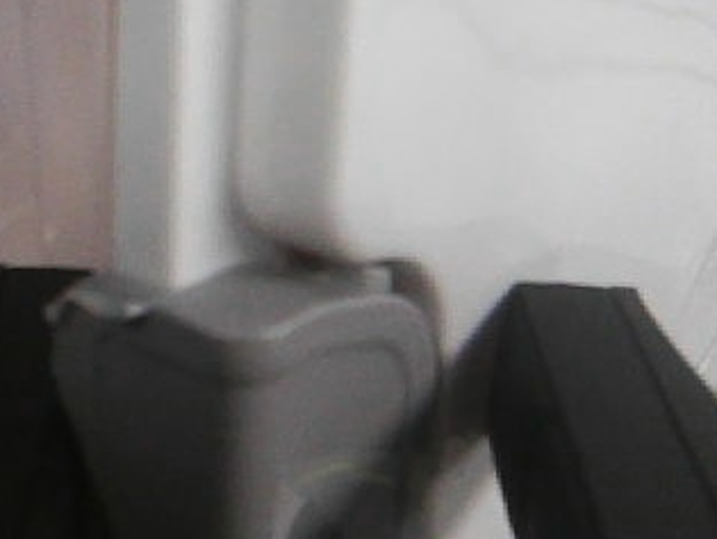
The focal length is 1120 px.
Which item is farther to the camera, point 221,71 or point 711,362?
point 711,362

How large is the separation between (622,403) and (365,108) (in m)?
0.031

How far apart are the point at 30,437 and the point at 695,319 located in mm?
97

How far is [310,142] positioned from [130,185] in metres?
0.017

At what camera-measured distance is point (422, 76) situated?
0.314ft

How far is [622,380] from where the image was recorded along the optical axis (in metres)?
0.096

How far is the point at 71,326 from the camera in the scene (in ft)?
0.304

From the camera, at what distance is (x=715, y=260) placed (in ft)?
0.494

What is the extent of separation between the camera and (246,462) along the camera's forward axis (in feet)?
0.292

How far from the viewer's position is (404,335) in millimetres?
100

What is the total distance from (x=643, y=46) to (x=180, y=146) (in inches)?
2.06

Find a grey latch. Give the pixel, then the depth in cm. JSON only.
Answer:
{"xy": [256, 460], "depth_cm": 8.9}

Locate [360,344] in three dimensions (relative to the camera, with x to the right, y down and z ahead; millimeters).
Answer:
(0, 6, 96)

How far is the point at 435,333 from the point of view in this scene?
10.8 centimetres

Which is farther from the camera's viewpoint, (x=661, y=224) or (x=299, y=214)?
(x=661, y=224)

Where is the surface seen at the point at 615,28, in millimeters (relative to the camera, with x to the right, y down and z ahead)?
(26, -24, 112)

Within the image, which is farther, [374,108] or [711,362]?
[711,362]

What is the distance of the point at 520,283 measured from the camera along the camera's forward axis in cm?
11.6
